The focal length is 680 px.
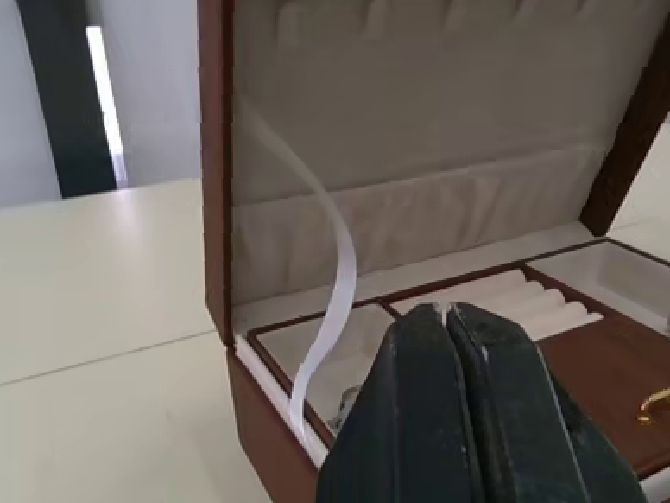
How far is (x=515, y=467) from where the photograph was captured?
0.061m

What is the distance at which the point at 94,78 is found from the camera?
0.812 metres

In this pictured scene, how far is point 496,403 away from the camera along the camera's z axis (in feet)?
0.224

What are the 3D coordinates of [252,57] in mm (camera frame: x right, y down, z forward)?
(-28, -66, 238)

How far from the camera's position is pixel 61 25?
2.569 ft

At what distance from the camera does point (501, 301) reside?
0.316 meters

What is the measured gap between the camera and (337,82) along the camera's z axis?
0.259 m

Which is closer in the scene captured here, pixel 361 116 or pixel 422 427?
pixel 422 427

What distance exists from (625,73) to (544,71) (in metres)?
0.053

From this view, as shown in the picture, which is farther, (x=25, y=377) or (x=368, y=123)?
(x=25, y=377)

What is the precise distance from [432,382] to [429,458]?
0.037ft

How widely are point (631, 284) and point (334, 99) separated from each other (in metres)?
0.196

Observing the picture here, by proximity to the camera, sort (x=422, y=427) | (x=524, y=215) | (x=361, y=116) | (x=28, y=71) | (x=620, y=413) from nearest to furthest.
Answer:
(x=422, y=427)
(x=620, y=413)
(x=361, y=116)
(x=524, y=215)
(x=28, y=71)

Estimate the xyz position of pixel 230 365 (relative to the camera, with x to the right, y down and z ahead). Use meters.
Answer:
(-0.045, 0.049, 0.300)

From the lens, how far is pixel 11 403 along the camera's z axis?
384 millimetres

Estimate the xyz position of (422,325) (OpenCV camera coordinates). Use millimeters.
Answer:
(11, 9, 84)

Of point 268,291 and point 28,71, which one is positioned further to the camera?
point 28,71

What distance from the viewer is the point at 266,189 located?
281mm

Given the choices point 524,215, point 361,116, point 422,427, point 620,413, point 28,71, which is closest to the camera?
point 422,427

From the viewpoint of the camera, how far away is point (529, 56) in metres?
0.290

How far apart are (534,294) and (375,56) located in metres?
0.137

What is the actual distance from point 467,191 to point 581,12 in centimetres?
9.8

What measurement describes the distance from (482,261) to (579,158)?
0.250 feet
